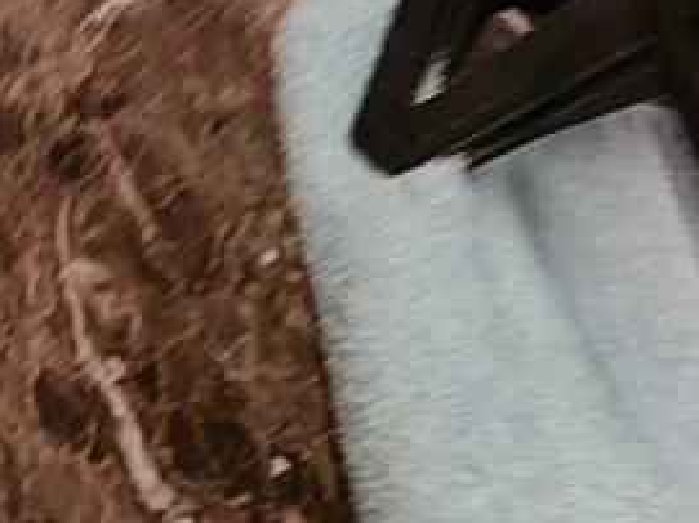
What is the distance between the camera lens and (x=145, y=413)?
0.545 ft

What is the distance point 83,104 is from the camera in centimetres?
19.2

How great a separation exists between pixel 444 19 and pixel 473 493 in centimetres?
10.2

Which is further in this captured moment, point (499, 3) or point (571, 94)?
point (499, 3)

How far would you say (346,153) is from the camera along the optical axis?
0.639ft

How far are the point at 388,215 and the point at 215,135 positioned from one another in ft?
0.159

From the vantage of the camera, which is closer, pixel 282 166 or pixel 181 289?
pixel 181 289

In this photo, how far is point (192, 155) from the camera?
19.9cm

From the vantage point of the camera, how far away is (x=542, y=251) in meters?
0.205

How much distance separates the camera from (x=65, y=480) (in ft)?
0.502

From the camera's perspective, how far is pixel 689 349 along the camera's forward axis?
0.208 meters

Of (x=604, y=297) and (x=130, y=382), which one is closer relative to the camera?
(x=130, y=382)

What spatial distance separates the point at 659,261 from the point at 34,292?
0.492ft

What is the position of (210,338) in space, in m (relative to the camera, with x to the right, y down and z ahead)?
(-0.029, 0.016, 0.180)

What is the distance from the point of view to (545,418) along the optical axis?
0.177 m

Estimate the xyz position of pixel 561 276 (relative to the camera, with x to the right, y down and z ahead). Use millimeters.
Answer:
(49, 3, 203)

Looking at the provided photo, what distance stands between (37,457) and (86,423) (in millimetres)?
12

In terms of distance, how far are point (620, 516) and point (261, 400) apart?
0.078 m

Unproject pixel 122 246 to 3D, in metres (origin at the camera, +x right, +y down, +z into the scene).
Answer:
(-0.047, -0.004, 0.180)

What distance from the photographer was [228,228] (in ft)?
0.638

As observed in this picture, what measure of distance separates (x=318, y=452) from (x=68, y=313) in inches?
2.27
